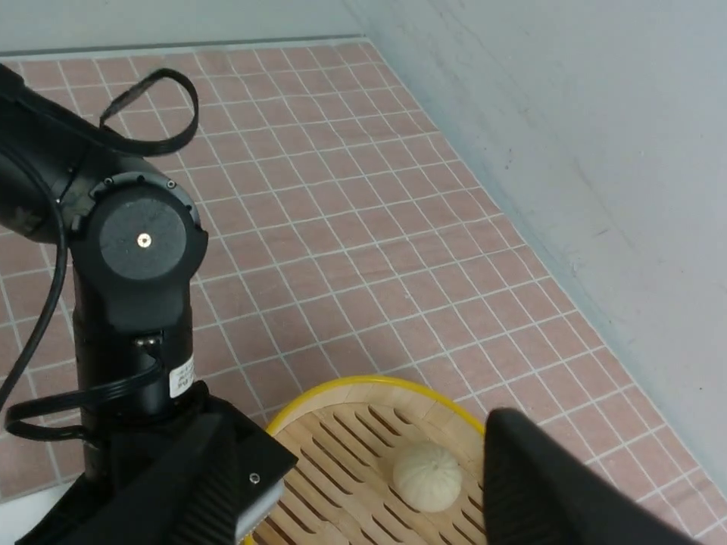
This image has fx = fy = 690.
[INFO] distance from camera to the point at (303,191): 76.9 cm
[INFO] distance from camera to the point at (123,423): 32.9 cm
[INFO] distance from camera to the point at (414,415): 57.0 cm
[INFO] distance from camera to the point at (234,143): 78.9 cm
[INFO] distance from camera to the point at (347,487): 52.4 cm
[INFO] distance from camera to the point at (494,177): 85.2 cm
